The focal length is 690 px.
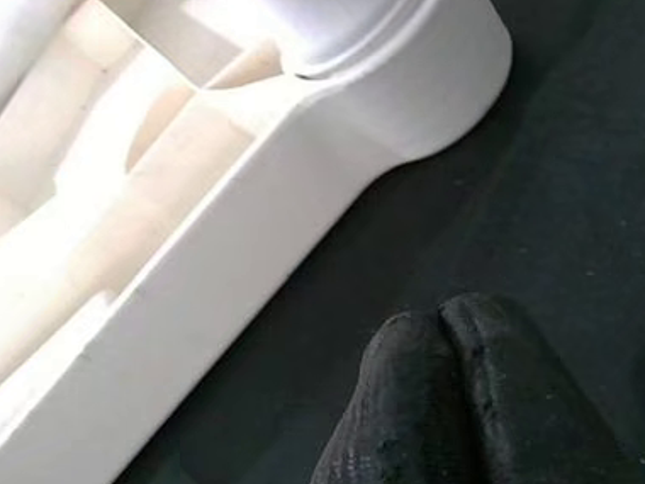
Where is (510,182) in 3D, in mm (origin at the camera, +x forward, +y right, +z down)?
(158, 44, -14)

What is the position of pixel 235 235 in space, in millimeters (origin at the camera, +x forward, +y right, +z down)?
(178, -22, -1)

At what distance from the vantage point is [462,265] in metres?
0.152

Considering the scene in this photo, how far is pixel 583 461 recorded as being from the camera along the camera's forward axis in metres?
0.059

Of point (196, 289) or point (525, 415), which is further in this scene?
point (196, 289)

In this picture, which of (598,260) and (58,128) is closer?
(598,260)

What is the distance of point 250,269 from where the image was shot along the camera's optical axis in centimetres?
18.5

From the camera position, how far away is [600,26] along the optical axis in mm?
155

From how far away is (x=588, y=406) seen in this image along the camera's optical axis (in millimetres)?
67

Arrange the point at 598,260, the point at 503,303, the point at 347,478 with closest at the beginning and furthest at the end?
1. the point at 347,478
2. the point at 503,303
3. the point at 598,260

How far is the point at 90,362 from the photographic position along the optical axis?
170 millimetres

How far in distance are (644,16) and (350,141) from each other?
75 millimetres

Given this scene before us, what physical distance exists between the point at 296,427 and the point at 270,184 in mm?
59

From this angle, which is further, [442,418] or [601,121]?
[601,121]

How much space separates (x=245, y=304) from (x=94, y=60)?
0.171 m

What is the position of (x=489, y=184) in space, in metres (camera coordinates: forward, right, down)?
(0.164, 0.040, -0.014)

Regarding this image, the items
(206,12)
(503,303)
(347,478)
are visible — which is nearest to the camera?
(347,478)

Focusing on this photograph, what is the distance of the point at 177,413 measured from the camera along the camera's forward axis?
18.0 cm

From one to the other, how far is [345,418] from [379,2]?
0.357 ft

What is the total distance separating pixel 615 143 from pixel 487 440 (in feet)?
0.336

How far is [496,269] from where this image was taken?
0.488 ft

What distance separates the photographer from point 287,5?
15.4 centimetres

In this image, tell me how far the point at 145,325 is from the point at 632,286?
0.116 meters
